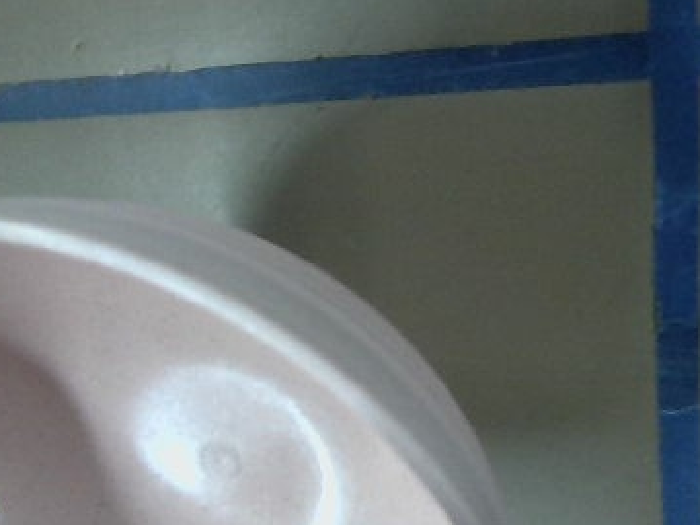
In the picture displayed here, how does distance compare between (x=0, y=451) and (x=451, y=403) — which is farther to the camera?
(x=0, y=451)

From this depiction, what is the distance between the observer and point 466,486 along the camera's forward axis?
12.9 cm

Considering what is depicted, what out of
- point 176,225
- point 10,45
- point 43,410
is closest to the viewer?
point 176,225

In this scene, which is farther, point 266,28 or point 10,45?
point 10,45

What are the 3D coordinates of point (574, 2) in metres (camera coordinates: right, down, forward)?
(0.047, -0.055, 0.189)

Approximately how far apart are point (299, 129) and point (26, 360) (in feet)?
0.264

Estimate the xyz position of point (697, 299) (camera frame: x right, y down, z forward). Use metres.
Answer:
(0.079, 0.008, 0.198)

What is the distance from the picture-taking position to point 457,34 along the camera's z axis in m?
0.200

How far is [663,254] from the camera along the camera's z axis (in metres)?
0.198

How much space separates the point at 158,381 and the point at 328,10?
9.2cm

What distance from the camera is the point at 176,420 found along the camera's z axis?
0.210m

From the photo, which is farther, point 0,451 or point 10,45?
point 10,45

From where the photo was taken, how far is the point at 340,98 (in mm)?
215

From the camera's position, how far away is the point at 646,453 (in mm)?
214

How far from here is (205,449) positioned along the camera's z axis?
210 millimetres

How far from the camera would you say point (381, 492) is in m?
0.193

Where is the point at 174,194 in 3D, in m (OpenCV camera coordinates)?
(-0.045, -0.018, 0.242)

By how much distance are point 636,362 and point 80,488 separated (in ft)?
0.436

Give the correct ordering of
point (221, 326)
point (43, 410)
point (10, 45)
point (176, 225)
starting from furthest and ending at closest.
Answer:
point (10, 45), point (43, 410), point (221, 326), point (176, 225)

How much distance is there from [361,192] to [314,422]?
58 mm

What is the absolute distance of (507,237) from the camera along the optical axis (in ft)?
0.690

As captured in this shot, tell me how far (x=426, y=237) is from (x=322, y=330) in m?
0.093
